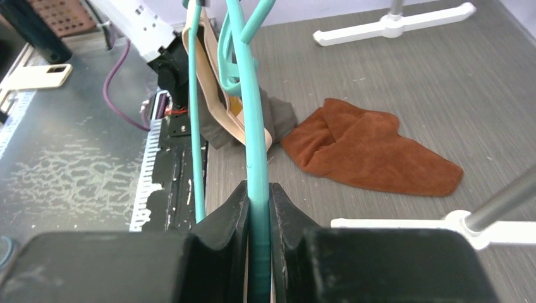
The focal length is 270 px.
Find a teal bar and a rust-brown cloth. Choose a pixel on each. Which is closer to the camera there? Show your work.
Teal bar: at (259, 266), depth ≈ 10.3 cm
Rust-brown cloth: at (347, 146), depth ≈ 43.6 cm
Compare the depths: 10.3 < 43.6
Answer: teal bar
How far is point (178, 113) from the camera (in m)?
0.584
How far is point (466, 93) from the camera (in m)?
0.533
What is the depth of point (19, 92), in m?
0.706
